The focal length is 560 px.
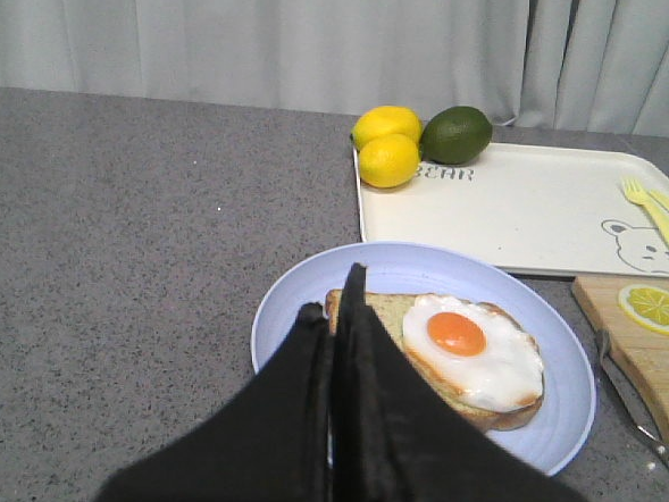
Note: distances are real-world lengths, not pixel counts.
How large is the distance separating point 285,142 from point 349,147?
0.260 ft

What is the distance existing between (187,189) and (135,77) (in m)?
0.267

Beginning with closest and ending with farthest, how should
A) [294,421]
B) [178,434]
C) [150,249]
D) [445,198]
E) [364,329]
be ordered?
[294,421] → [364,329] → [178,434] → [150,249] → [445,198]

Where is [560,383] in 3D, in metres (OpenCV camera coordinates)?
(0.151, 0.088, 0.378)

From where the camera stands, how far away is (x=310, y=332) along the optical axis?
109mm

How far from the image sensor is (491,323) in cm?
39.6

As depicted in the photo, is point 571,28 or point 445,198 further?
point 571,28

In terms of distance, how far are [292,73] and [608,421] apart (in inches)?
22.11

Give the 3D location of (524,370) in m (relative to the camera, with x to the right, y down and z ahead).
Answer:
(0.120, 0.076, 0.359)

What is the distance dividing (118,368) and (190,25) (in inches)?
19.27

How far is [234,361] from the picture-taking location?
390mm

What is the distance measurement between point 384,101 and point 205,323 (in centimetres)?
46.8

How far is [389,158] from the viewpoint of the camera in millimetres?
574

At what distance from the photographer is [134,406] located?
356 mm

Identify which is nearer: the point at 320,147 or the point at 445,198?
the point at 445,198

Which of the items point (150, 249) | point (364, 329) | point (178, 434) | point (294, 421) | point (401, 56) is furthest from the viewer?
point (401, 56)

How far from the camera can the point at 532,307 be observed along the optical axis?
421 mm

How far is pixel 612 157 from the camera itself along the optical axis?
0.702 m

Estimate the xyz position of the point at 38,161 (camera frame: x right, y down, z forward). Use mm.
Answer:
(-314, -95, 595)

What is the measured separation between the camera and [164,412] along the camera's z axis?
35.3 cm

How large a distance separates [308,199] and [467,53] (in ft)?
1.089

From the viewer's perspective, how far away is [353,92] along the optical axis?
0.760m

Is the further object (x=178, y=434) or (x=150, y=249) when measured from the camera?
(x=150, y=249)
